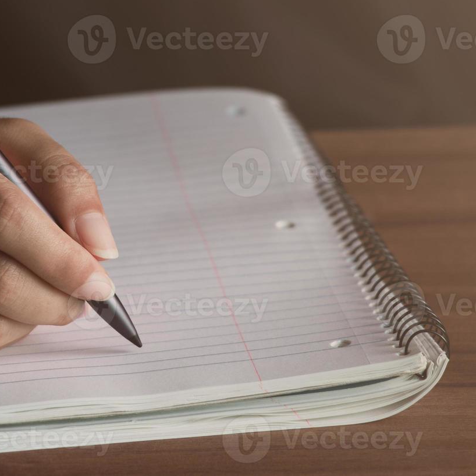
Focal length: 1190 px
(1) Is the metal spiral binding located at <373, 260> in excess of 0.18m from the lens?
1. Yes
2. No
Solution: 1
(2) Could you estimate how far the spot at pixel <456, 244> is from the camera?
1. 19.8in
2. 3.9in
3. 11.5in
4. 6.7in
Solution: 1
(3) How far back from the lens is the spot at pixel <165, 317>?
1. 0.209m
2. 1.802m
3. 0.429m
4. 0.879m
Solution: 3
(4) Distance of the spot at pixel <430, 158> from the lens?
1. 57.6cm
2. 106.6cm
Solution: 1
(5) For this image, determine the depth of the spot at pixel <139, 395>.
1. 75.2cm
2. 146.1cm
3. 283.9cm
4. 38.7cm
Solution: 4
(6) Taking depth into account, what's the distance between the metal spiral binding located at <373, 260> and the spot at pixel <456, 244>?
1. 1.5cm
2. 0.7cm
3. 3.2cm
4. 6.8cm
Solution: 4
